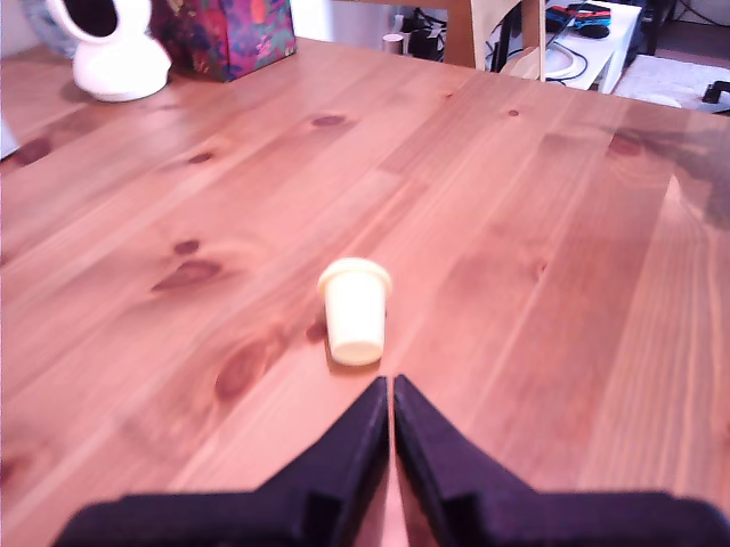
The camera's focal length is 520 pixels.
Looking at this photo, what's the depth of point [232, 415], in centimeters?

about 22.8 cm

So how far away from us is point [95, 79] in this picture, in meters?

about 0.449 m

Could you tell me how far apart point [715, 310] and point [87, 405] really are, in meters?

about 0.307 m

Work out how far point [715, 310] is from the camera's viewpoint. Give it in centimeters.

about 26.4 cm

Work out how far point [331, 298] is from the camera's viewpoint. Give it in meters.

about 0.245 m

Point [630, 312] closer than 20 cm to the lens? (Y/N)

N

